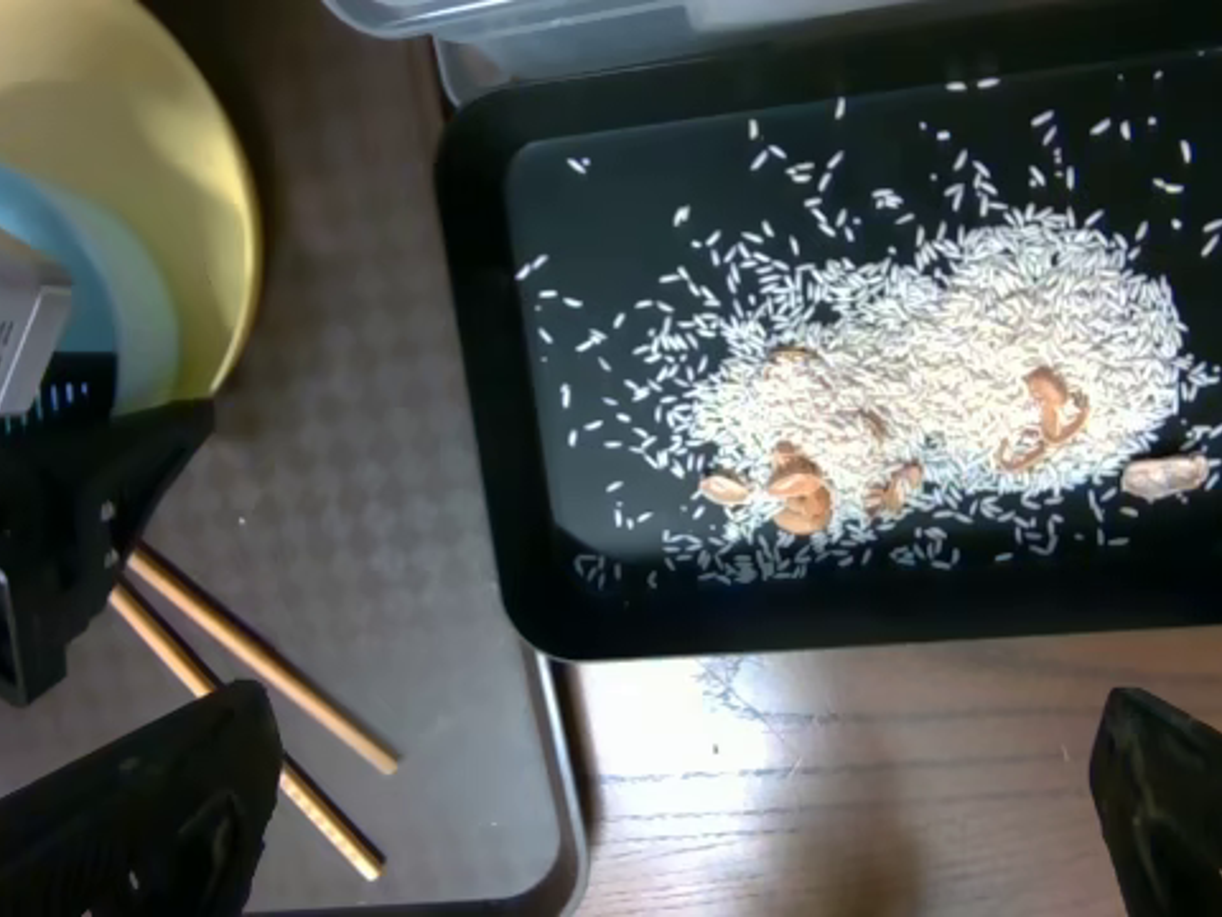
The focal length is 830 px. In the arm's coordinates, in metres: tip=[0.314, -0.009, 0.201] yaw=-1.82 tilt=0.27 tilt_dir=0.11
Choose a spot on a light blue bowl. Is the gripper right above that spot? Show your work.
Light blue bowl: at (126, 319)
Spot straight below the gripper: (734, 449)
Error right in the image ≈ -0.212 m
Error up in the image ≈ 0.046 m
Image right, in the arm's axes = (cos(yaw), sin(yaw)) = (cos(-1.82), sin(-1.82)) = (-0.247, -0.969)
Image up, in the arm's axes = (-sin(yaw), cos(yaw)) = (0.969, -0.247)
Move = error right * image right + error up * image up = -0.212 * (-0.247, -0.969) + 0.046 * (0.969, -0.247) = (0.097, 0.194) m
Goal = tip + move = (0.314, -0.009) + (0.097, 0.194) = (0.411, 0.185) m
Length of the move = sqrt(0.097^2 + 0.194^2) = 0.217 m
Lined up (within 0.02 m)? 0.217 >= 0.02, so no
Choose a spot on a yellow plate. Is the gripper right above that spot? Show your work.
Yellow plate: at (52, 85)
Spot straight below the gripper: (734, 449)
Error right in the image ≈ -0.250 m
Error up in the image ≈ 0.129 m
Image right, in the arm's axes = (cos(yaw), sin(yaw)) = (cos(-1.82), sin(-1.82)) = (-0.247, -0.969)
Image up, in the arm's axes = (-sin(yaw), cos(yaw)) = (0.969, -0.247)
Move = error right * image right + error up * image up = -0.250 * (-0.247, -0.969) + 0.129 * (0.969, -0.247) = (0.187, 0.210) m
Goal = tip + move = (0.314, -0.009) + (0.187, 0.210) = (0.501, 0.201) m
Length of the move = sqrt(0.187^2 + 0.210^2) = 0.281 m
Lined up (within 0.02 m)? 0.281 >= 0.02, so no
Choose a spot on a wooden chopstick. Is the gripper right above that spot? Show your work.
Wooden chopstick: at (141, 620)
Spot straight below the gripper: (734, 449)
Error right in the image ≈ -0.244 m
Error up in the image ≈ -0.079 m
Image right, in the arm's axes = (cos(yaw), sin(yaw)) = (cos(-1.82), sin(-1.82)) = (-0.247, -0.969)
Image up, in the arm's axes = (-sin(yaw), cos(yaw)) = (0.969, -0.247)
Move = error right * image right + error up * image up = -0.244 * (-0.247, -0.969) + (-0.079) * (0.969, -0.247) = (-0.016, 0.256) m
Goal = tip + move = (0.314, -0.009) + (-0.016, 0.256) = (0.298, 0.247) m
Length of the move = sqrt((-0.016)^2 + 0.256^2) = 0.256 m
Lined up (within 0.02 m)? 0.256 >= 0.02, so no
